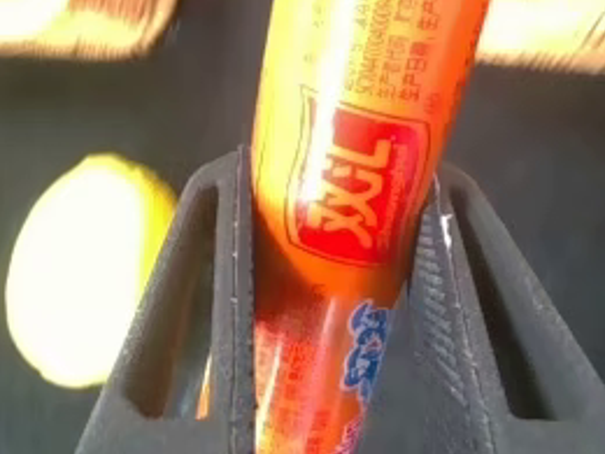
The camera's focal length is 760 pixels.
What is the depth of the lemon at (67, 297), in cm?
28.5
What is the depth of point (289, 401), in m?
0.127
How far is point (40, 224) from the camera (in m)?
0.275
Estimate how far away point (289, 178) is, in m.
0.110
